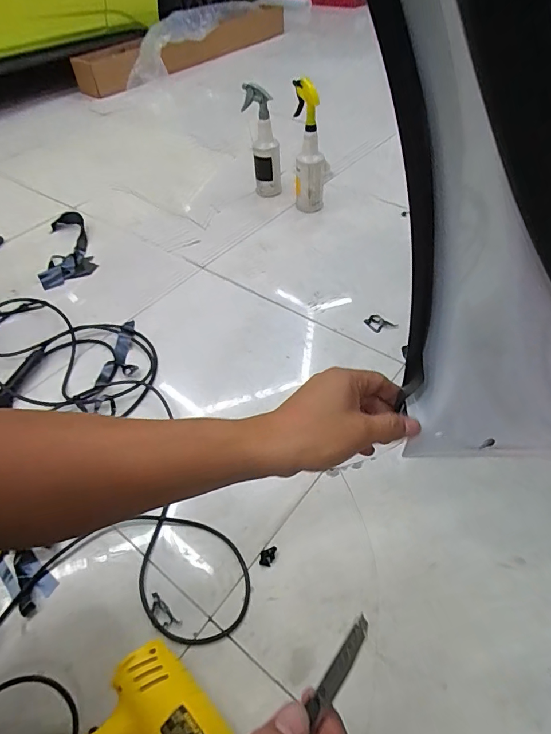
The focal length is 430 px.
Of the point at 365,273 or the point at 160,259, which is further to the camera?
the point at 160,259

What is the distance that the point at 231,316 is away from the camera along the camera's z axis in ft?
3.453

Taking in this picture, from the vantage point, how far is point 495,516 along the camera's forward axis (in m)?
0.691

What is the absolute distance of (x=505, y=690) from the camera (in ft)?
1.808

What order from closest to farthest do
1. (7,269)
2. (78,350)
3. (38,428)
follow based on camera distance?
1. (38,428)
2. (78,350)
3. (7,269)

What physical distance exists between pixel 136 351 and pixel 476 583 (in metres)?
0.796

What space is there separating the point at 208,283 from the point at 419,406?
2.884 ft

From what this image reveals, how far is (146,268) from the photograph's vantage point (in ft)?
4.091

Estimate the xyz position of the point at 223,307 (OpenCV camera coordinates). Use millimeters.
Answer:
(-128, -146, 1072)

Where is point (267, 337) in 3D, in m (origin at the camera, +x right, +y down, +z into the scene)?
(-0.018, -0.068, 1.002)

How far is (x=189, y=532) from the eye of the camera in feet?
2.314

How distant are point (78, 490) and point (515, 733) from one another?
60.1cm

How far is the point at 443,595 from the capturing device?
2.068 ft

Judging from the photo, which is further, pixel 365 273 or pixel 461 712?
pixel 365 273

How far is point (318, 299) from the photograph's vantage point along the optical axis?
1082mm

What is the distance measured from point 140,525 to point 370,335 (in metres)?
0.640

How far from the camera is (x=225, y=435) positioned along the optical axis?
30.2cm

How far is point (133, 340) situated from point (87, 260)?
40.9 cm

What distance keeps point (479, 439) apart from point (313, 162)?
1.134 meters

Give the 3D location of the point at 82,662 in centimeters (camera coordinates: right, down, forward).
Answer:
(-27.0, 41.5, 60.9)

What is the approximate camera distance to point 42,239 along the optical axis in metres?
1.404

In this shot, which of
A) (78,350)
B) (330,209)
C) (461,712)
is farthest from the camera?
(330,209)
